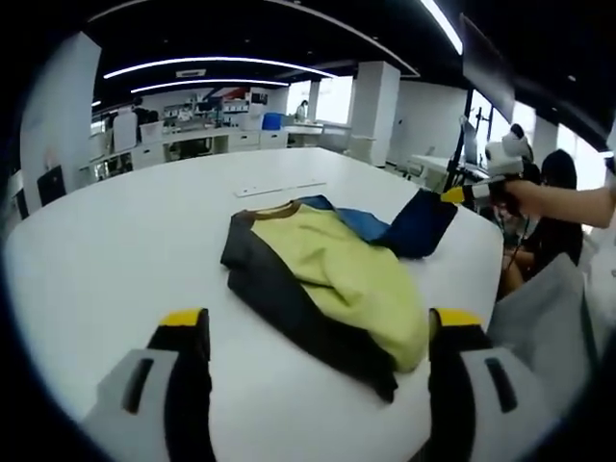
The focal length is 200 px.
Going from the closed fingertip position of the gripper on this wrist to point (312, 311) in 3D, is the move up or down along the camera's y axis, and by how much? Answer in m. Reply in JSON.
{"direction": "down", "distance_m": 0.045}

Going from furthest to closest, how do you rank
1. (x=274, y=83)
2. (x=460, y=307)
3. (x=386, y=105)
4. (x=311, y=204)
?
1. (x=274, y=83)
2. (x=386, y=105)
3. (x=311, y=204)
4. (x=460, y=307)

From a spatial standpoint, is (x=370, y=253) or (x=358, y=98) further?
(x=358, y=98)

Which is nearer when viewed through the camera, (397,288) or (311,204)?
(397,288)

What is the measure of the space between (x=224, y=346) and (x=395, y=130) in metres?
5.962

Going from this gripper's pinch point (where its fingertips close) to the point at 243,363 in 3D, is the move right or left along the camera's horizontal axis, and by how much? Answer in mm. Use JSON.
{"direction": "left", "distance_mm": 72}

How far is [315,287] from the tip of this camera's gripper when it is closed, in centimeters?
13.7

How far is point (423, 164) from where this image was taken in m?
2.084

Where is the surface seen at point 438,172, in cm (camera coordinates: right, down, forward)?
(151.7, -66.4, 214.5)

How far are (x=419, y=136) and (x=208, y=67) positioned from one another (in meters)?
6.319

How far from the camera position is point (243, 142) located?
218.1cm

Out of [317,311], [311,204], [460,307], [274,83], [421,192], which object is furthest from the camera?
[274,83]

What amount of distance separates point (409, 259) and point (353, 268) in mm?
128

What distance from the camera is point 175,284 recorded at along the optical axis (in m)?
0.228

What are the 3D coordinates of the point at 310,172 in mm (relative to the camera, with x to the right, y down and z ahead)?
(-24, -202, 752)

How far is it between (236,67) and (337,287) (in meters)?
7.018

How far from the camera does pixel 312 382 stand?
154mm

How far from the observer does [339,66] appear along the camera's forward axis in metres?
4.366

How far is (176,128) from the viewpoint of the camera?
3.271 metres

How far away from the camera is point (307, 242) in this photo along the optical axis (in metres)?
0.346

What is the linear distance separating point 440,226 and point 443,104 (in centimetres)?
546.0

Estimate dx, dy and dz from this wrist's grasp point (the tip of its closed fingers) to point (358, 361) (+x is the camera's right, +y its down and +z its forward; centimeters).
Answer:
(4.5, 8.5, 4.4)

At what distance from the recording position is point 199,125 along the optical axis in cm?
331.7

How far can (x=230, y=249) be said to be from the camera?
28.8cm

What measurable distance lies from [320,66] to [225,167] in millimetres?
5852

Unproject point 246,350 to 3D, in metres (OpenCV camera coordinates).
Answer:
(-0.073, 0.130, 0.174)

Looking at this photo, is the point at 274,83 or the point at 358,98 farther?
the point at 274,83
